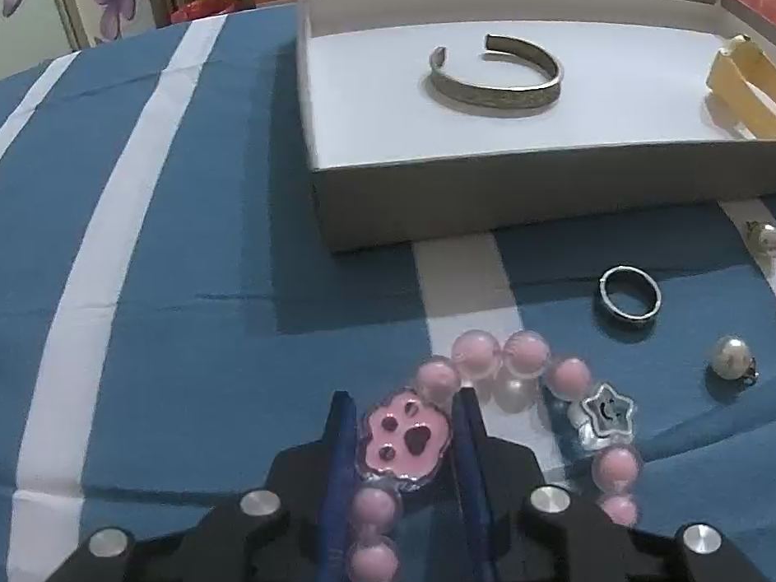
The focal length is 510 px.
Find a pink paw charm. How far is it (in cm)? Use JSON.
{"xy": [408, 435], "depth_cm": 11.6}
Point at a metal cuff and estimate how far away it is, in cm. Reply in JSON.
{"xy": [527, 97], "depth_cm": 21.3}
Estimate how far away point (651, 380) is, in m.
0.132
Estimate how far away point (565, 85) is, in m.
0.234
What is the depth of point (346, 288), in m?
0.156
